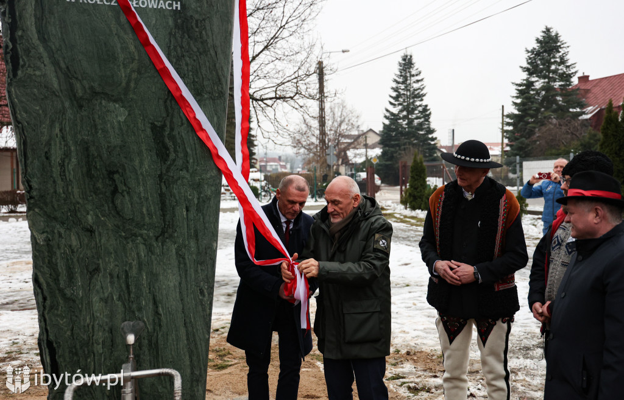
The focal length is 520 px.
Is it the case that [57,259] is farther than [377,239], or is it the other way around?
[377,239]

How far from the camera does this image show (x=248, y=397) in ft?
11.1

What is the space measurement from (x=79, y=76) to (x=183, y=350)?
112cm

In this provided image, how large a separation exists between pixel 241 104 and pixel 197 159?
0.39 meters

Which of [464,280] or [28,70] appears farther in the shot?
[464,280]

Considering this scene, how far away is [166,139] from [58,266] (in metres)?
0.62

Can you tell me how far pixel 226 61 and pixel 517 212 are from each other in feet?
6.55

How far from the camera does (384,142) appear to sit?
51.0 m

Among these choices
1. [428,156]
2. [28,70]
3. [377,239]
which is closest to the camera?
[28,70]

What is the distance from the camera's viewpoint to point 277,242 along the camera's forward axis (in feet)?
7.86

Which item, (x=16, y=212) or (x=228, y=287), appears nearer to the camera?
(x=228, y=287)

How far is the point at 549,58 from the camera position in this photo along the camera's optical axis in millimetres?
37156

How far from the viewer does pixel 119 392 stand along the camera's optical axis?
2.00m

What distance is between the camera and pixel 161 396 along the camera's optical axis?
2029 mm

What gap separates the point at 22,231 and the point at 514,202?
45.2ft

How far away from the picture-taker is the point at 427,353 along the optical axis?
14.7ft

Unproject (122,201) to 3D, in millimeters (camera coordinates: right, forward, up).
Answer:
(-724, 1979, -5)

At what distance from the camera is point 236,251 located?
3232 mm

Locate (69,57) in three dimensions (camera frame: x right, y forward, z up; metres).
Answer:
(-0.90, 1.93, 0.53)

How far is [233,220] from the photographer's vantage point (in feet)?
53.4

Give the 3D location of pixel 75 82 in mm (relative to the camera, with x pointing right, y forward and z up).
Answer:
(-880, 1934, 438)

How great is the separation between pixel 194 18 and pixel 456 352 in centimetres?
247

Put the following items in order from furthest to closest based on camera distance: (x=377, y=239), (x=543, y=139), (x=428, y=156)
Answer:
1. (x=428, y=156)
2. (x=543, y=139)
3. (x=377, y=239)
